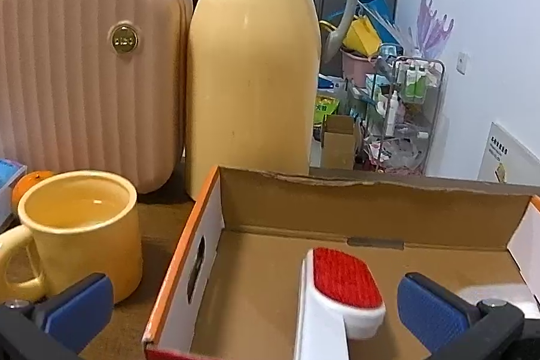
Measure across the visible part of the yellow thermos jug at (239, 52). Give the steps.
Actual span ≈ 13.4 cm
Edges: (187, 43), (319, 66)
Apparent span = √((319 - 187)² + (66 - 43)²) = 134 px
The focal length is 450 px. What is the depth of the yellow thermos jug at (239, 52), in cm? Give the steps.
Depth = focal length × actual span / apparent span = 450 × 13.4 / 134 = 45.0 cm
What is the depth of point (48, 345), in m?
0.073
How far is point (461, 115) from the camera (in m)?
1.712
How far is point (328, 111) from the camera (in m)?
2.651
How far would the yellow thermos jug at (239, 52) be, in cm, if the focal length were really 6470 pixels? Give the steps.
Depth = focal length × actual span / apparent span = 6470 × 13.4 / 134 = 647.0 cm
